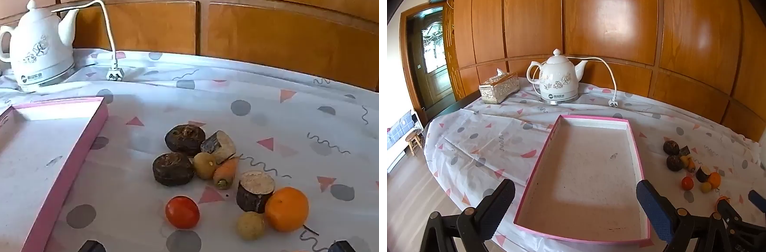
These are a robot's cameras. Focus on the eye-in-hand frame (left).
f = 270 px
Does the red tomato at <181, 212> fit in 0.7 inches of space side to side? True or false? false
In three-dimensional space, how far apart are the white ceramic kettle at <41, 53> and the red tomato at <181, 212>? 18.7 inches
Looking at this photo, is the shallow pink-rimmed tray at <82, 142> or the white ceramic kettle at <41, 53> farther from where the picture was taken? the white ceramic kettle
